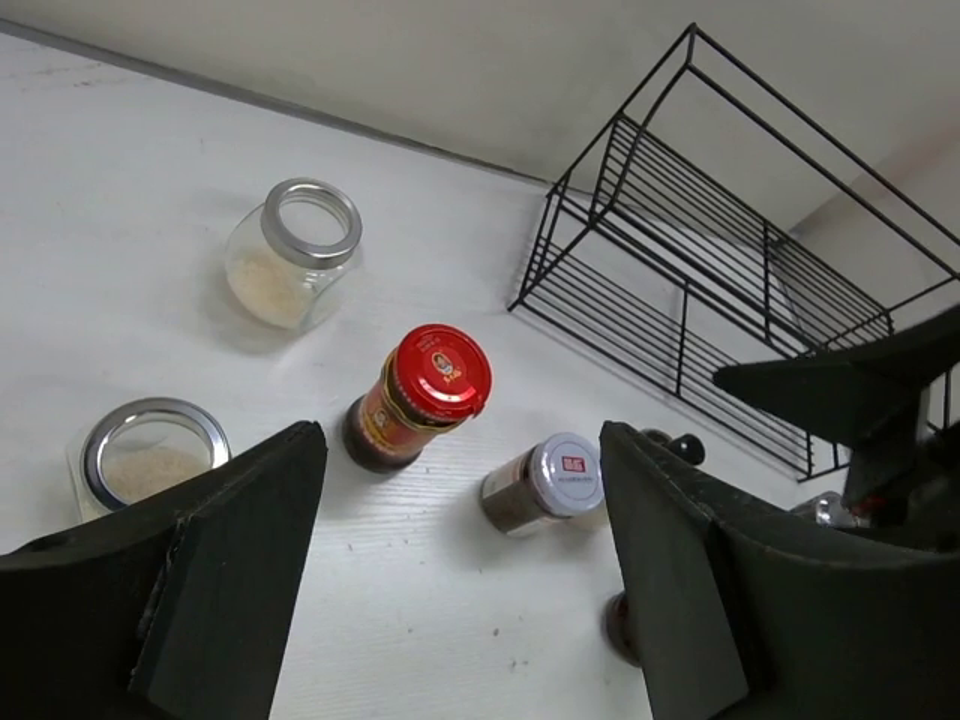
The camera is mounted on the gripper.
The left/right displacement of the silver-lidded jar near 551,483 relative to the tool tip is 5.4 cm to the right.
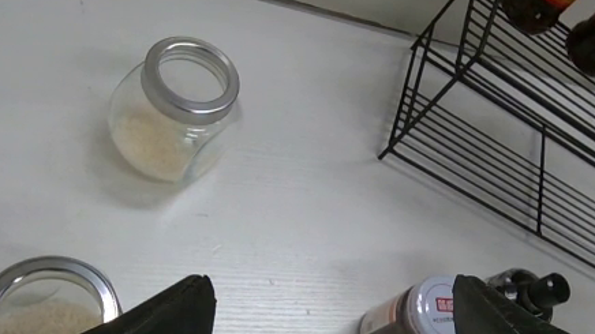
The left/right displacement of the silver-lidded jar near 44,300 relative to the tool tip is 21.1 cm to the left.
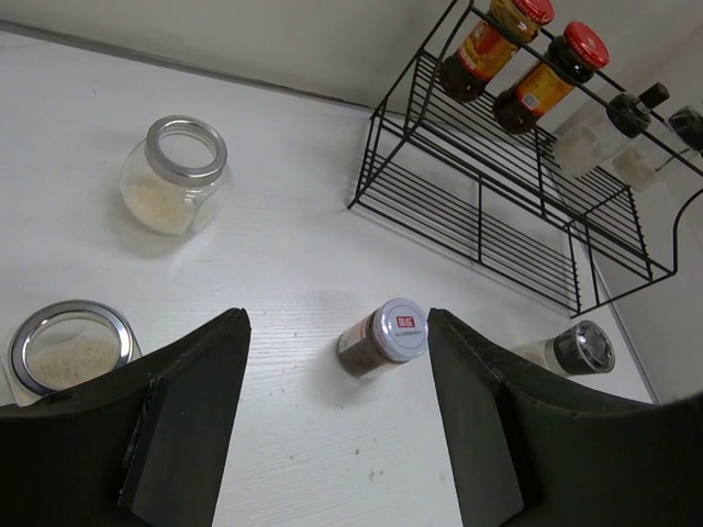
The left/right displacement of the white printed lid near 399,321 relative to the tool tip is 4.9 cm to the right.
